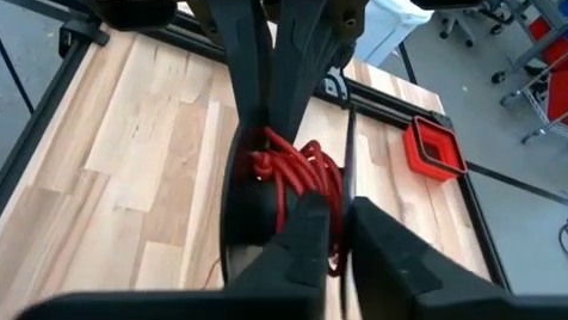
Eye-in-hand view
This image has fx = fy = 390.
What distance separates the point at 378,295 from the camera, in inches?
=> Maybe 2.9 in.
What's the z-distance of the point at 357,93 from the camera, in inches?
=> The point at 357,93 sits about 31.2 in away.
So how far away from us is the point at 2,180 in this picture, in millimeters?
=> Approximately 419 mm.
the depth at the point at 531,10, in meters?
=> Approximately 3.498 m.
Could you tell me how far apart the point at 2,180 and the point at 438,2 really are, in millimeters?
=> That's roughly 453 mm.
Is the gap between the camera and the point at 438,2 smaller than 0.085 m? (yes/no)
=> no
